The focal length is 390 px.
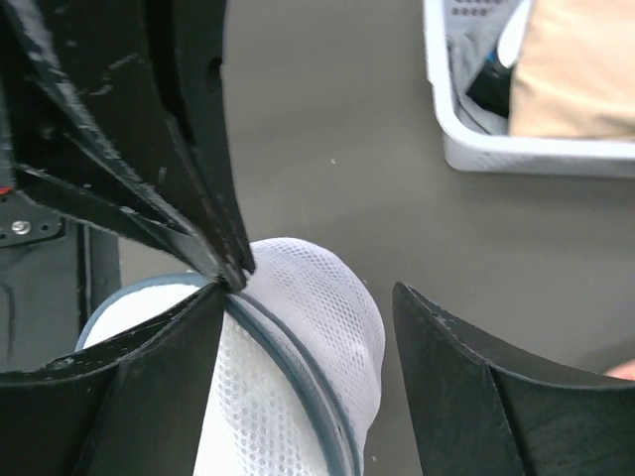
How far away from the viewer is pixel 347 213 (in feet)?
1.271

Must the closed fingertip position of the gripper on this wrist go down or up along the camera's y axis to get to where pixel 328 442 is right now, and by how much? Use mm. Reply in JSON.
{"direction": "down", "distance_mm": 59}

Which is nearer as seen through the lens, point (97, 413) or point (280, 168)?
point (97, 413)

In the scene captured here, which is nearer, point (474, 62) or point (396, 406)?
point (396, 406)

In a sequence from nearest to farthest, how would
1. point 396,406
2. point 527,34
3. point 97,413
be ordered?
point 97,413, point 396,406, point 527,34

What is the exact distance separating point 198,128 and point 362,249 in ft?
0.931

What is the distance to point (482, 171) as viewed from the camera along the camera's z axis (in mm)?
390

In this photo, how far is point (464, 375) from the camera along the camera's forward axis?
0.229 ft

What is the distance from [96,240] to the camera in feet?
1.272

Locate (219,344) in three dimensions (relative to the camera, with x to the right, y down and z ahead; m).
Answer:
(-0.025, 0.027, 0.100)

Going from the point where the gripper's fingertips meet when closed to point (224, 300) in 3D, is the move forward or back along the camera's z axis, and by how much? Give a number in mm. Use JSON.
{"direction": "back", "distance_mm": 27}

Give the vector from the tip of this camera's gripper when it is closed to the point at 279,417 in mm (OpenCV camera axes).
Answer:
(-11, 49, 2)

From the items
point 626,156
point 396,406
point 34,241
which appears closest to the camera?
point 396,406

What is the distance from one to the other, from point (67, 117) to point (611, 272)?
0.437 meters

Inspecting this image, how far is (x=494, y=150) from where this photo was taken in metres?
0.290

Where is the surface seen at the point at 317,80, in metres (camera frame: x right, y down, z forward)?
(0.000, -0.182, 0.440)

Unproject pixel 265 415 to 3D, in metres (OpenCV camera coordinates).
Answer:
(-0.020, 0.067, 0.150)

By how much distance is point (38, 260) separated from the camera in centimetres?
37.3

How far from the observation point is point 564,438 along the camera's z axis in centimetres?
3.9

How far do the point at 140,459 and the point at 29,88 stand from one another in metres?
0.078

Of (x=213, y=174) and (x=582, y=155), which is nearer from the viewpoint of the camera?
(x=213, y=174)

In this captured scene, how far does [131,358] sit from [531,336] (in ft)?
1.176

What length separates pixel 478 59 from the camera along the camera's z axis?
1.259 feet

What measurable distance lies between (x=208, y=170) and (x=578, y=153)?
288 mm

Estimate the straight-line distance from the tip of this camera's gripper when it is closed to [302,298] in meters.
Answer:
0.053

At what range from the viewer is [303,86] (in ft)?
1.436

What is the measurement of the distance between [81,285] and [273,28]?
35.9 centimetres
